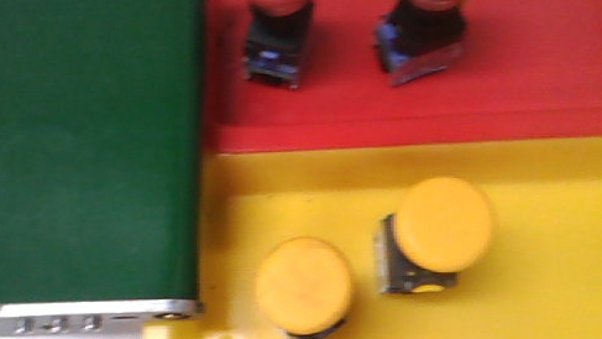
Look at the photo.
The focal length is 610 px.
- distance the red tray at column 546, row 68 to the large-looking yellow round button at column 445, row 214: 15.1 centimeters
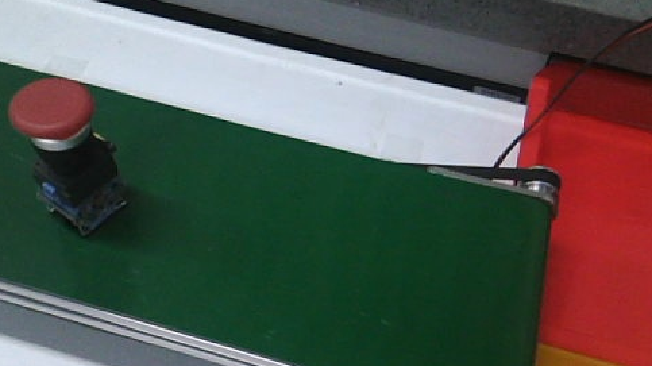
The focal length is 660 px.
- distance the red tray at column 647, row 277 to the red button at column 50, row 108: 38.0 centimeters
